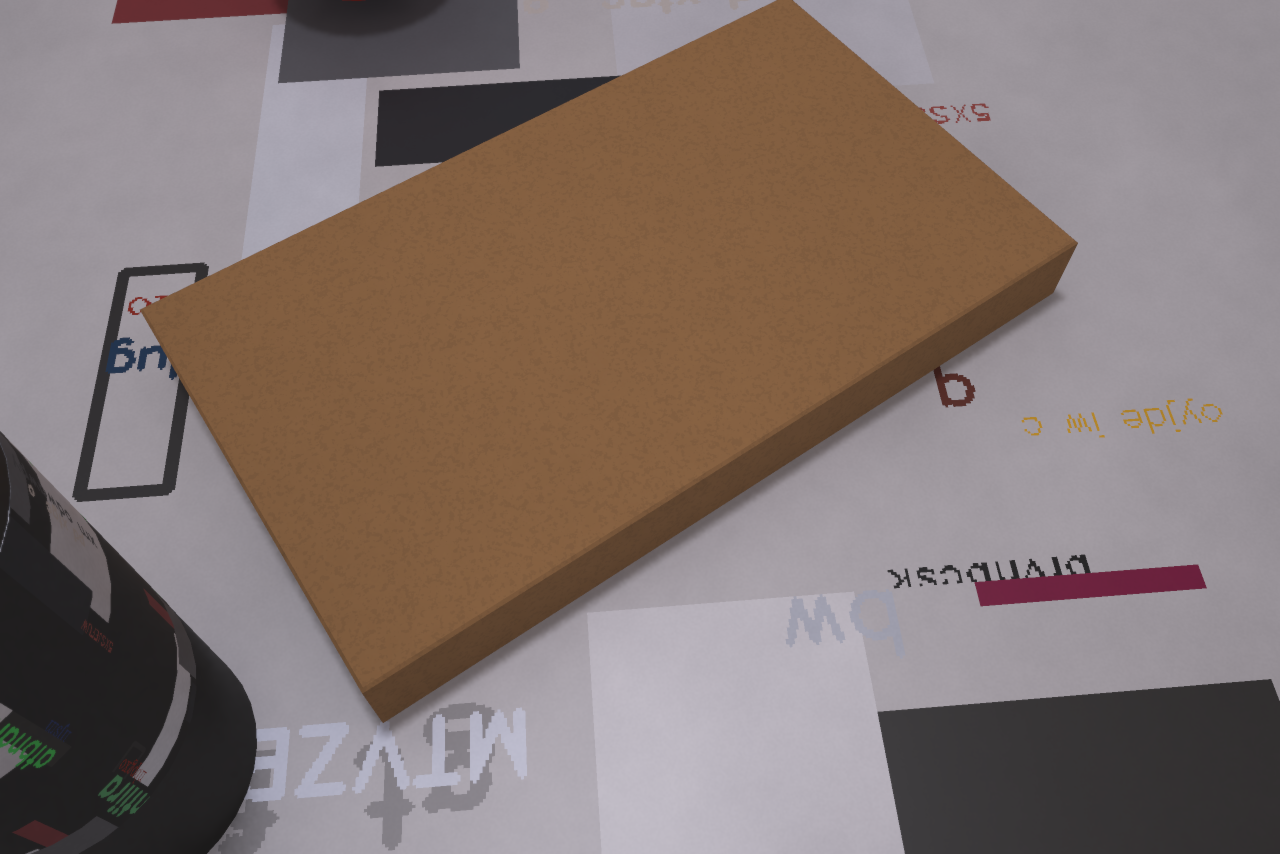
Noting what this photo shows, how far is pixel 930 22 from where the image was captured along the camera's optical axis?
0.379m

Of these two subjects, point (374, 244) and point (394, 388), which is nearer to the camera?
point (394, 388)

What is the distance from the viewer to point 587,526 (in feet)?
0.839

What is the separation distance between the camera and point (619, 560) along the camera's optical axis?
0.882 ft

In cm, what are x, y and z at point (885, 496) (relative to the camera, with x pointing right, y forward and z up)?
(6.3, 28.5, -1.8)

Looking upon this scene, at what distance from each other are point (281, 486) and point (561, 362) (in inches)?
2.89

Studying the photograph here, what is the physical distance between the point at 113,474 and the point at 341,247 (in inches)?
3.29

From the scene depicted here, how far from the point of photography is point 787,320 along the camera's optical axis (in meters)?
0.286

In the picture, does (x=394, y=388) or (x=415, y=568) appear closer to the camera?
(x=415, y=568)

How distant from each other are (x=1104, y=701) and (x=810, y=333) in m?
0.111

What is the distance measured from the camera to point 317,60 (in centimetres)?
37.1

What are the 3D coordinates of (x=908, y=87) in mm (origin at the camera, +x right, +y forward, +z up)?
(87, 363, 111)

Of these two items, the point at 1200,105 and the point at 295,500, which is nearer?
the point at 295,500

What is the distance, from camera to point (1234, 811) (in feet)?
0.802

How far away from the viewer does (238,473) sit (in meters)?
0.264

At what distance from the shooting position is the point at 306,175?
34.5 centimetres

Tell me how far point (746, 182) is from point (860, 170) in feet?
0.106
